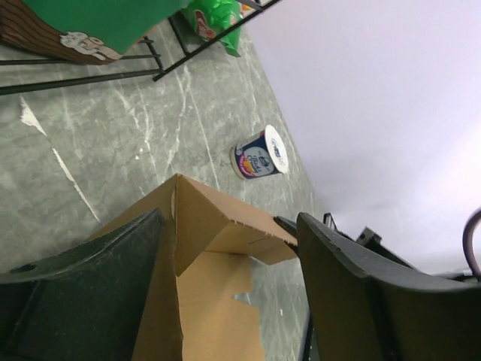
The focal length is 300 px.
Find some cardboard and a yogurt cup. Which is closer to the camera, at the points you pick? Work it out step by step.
Cardboard: pixel (194, 321), depth ≈ 27.1 cm
Yogurt cup: pixel (259, 157), depth ≈ 39.8 cm
Compare the depths: 27.1 < 39.8
Closer: cardboard
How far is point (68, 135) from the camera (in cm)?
21.7
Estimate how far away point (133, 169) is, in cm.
26.3
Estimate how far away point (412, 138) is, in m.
0.699
